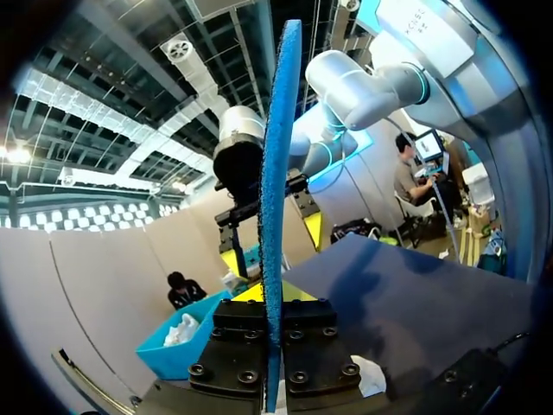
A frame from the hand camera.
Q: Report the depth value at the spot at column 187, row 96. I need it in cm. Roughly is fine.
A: Roughly 380 centimetres from the viewpoint.
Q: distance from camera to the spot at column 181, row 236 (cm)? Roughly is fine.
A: Close to 247 centimetres.
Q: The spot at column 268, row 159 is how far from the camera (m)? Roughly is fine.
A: Maybe 0.06 metres.
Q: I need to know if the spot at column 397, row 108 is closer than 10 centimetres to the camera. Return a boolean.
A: False
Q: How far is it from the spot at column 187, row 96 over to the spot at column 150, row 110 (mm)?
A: The distance is about 1078 millimetres.
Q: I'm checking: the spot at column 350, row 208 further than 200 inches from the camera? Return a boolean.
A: False
